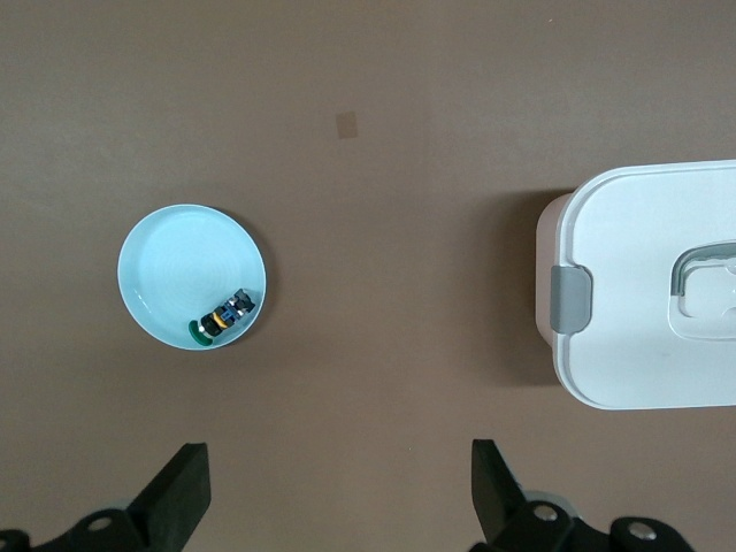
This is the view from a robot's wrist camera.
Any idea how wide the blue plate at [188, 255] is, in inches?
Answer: 7.3
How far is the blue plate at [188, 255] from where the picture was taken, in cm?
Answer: 56.7
